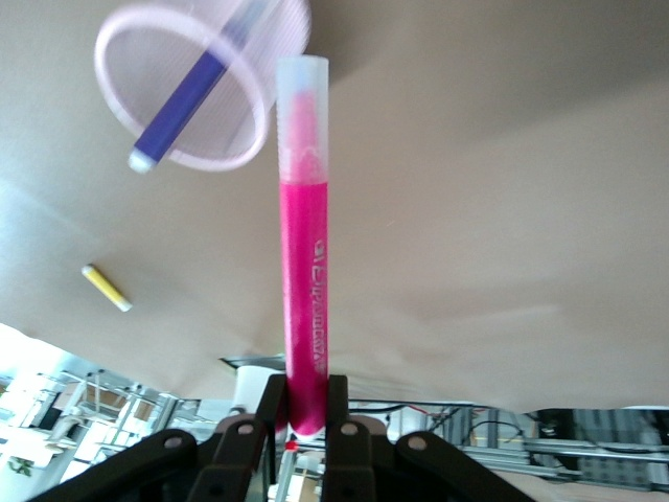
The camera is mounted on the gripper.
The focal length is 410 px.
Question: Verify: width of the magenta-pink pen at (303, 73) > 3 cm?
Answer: no

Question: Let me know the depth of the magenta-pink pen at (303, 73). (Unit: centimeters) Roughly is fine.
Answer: That's 11 cm.

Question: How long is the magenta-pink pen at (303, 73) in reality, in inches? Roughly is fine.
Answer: It comes to about 5 in.

